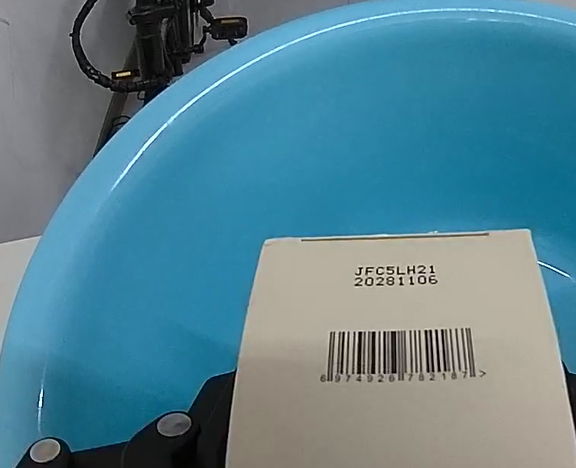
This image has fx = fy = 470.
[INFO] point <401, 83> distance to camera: 6.8 in
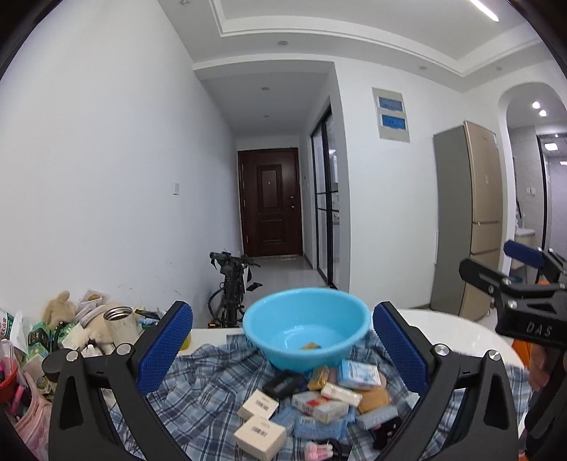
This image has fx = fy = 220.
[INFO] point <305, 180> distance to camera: 149.6 in
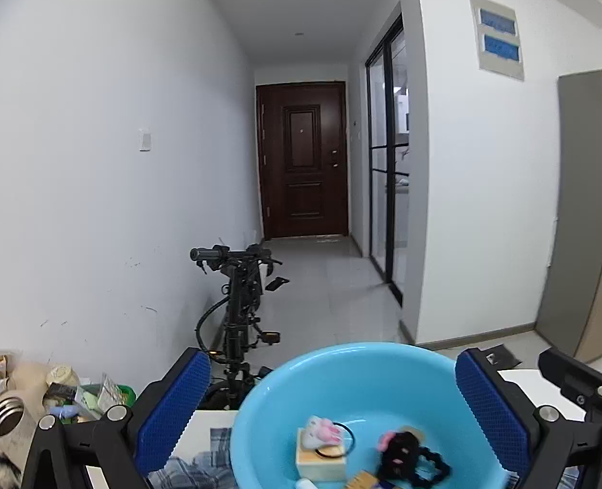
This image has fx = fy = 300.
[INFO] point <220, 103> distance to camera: 83.1 in
